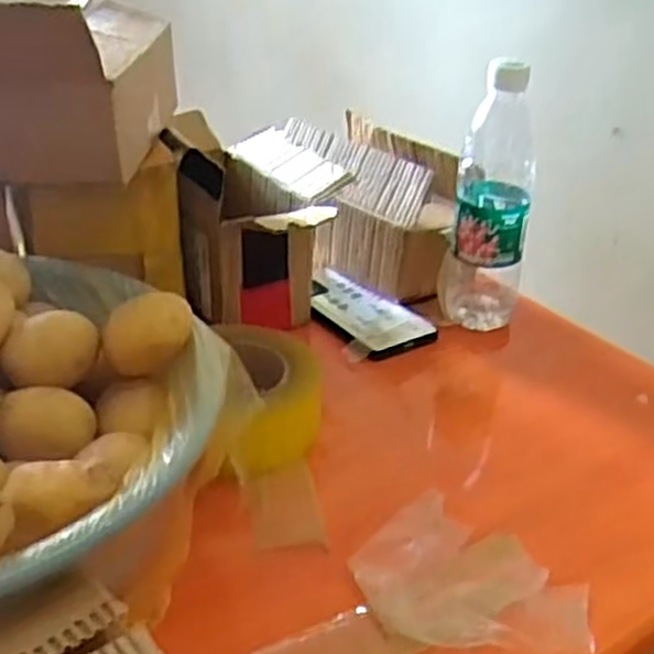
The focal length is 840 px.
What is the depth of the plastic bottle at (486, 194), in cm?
72.1
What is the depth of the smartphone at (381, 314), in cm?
76.4
